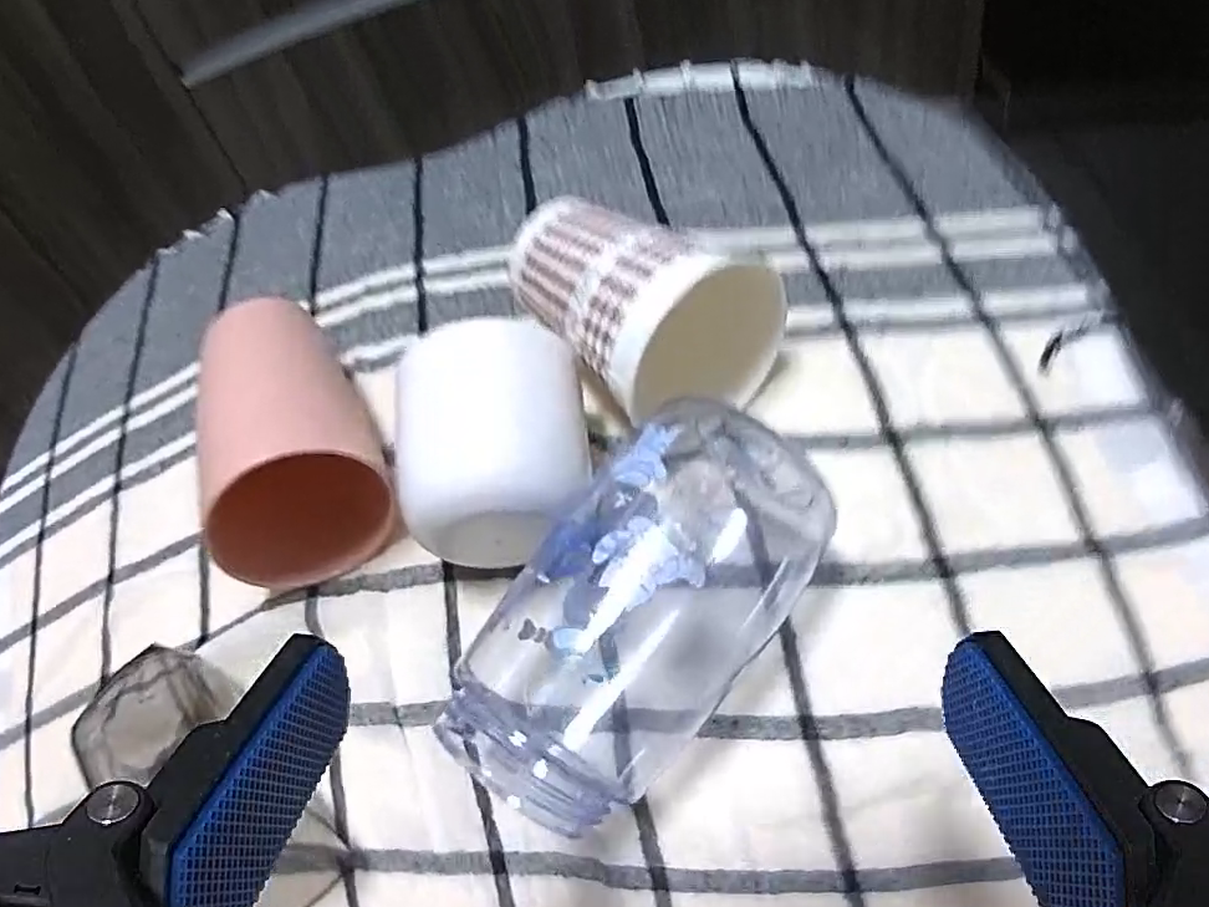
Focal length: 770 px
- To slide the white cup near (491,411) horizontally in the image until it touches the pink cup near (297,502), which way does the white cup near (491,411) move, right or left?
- left
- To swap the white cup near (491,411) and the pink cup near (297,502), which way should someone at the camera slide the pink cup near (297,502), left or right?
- right
